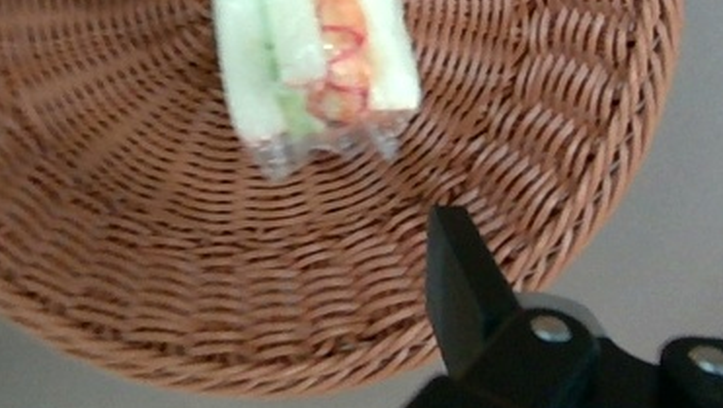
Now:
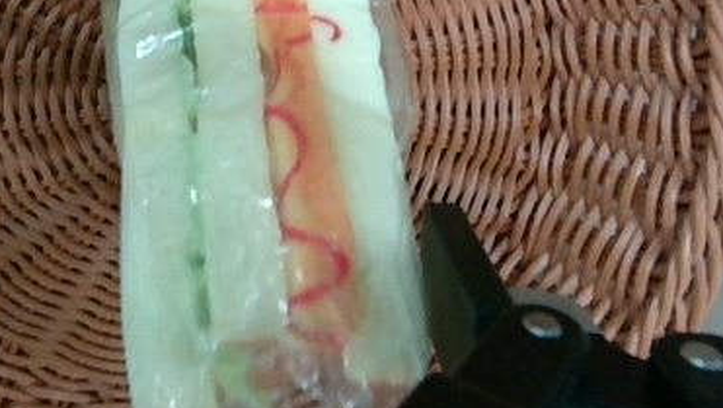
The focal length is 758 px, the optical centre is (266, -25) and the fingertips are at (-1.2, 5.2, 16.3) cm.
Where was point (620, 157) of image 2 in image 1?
[586, 17]
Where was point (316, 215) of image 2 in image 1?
[341, 14]
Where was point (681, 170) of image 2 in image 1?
[627, 17]
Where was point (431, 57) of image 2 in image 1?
out of view
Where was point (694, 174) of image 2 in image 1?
[636, 18]
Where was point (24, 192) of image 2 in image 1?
[135, 81]
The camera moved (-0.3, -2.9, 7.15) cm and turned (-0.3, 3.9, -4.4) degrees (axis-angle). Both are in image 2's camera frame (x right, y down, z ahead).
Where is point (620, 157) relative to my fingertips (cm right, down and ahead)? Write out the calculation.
In image 1: (586, 17)
Lens distortion: small
Without the rotation = (586, 17) rotated by (0.3, -3.9, 4.4) degrees = (523, 34)
Parallax in y = 34 - 157 = -123 px
Pixels from centre = 34 - (-25) = 59 px
Depth = (focal length * move down - pixels from centre * move ahead) / parallax = (758 * (-2.9) - 59 * 7.15) / (-123) = (-2198.2 - 421.85) / (-123) = -2620.05 / (-123) = 21.3 cm
Right of the camera = (x - centre x) * depth / focal length = (620 - 266) * 21.3 / 758 = 9.9 cm
Down from the camera = (y - centre y) * depth / focal length = (157 - (-25)) * 21.3 / 758 = 5.1 cm
From the fingertips = (right, down, depth) - fingertips = (9.9, 5.1, 21.3) - (-1.2, 5.2, 16.3) = (11.1, -0.1, 5.0) cm
Between the fingers? no
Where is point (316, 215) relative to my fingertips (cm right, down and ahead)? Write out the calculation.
In image 1: (341, 14)
Lens distortion: small
Without the rotation = (341, 14) rotated by (0.3, -3.9, 4.4) degrees = (286, 14)
Parallax in y = 14 - 215 = -201 px
Pixels from centre = 14 - (-25) = 39 px
Depth = (focal length * move down - pixels from centre * move ahead) / parallax = (758 * (-2.9) - 39 * 7.15) / (-201) = (-2198.2 - 278.85) / (-201) = -2477.05 / (-201) = 12.3 cm
Right of the camera = (x - centre x) * depth / focal length = (316 - 266) * 12.3 / 758 = 0.8 cm
Down from the camera = (y - centre y) * depth / focal length = (215 - (-25)) * 12.3 / 758 = 3.9 cm
From the fingertips = (right, down, depth) - fingertips = (0.8, 3.9, 12.3) - (-1.2, 5.2, 16.3) = (2.0, -1.3, -4.0) cm
Between the fingers? no
